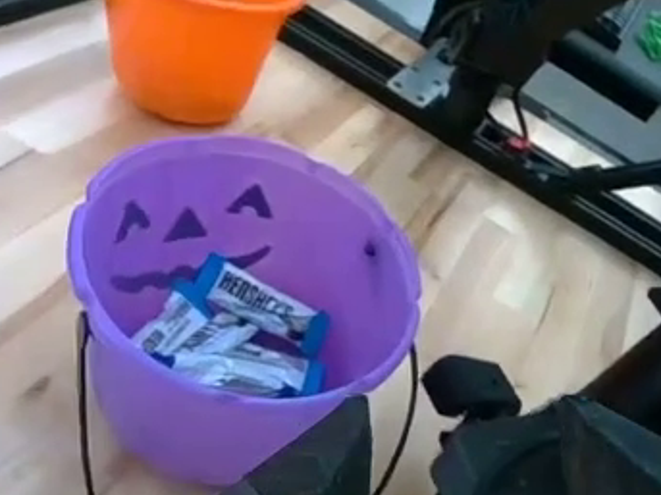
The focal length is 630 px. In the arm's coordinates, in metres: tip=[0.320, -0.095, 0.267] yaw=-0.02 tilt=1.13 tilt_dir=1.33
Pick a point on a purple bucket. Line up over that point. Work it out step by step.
Purple bucket: pixel (243, 293)
Going straight down, the gripper lands: below the image
Gap right in the image ≈ -0.025 m
Gap up in the image ≈ 0.230 m
Image right, in the arm's axes = (cos(yaw), sin(yaw)) = (cos(-0.02), sin(-0.02)) = (1.000, -0.020)
Image up, in the arm's axes = (-sin(yaw), cos(yaw)) = (0.020, 1.000)
Move = gap right × image right + gap up × image up = -0.025 × (1.000, -0.020) + 0.230 × (0.020, 1.000) = (-0.020, 0.231) m
New position = tip + move = (0.320, -0.095) + (-0.020, 0.231) = (0.300, 0.136) m
Distance to move = √((-0.020)² + 0.231²) = 0.232 m
Already lined up (within 0.02 m)? 0.232 ≥ 0.02, so no
